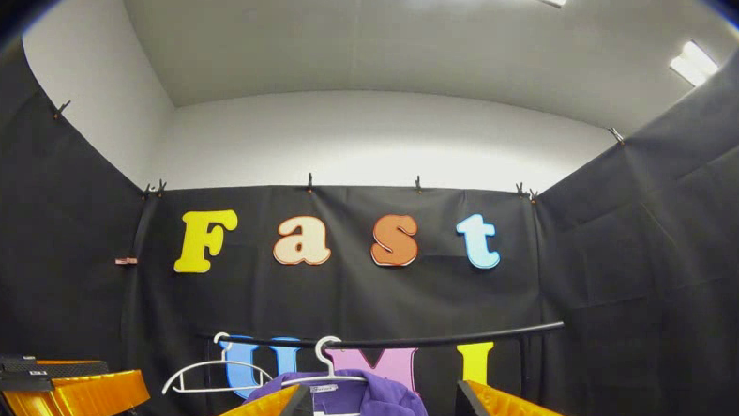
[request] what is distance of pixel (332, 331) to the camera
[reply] 956mm
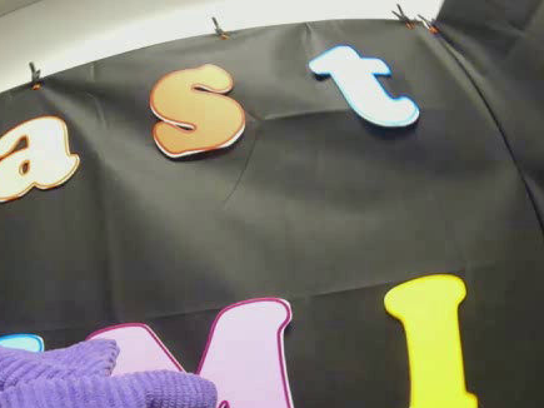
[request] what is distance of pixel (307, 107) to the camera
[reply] 787mm
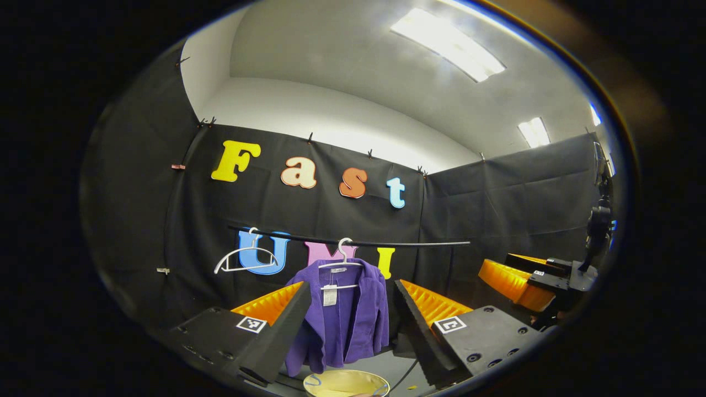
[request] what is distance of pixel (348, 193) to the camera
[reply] 1175mm
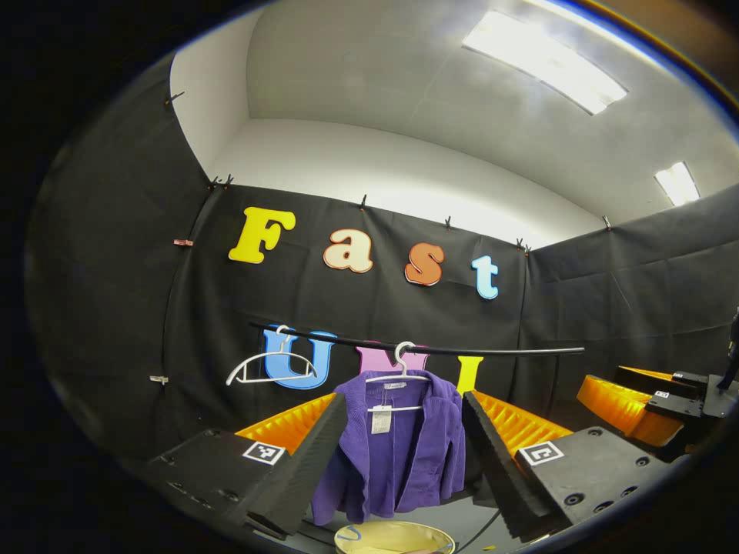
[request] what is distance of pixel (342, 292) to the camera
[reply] 1075mm
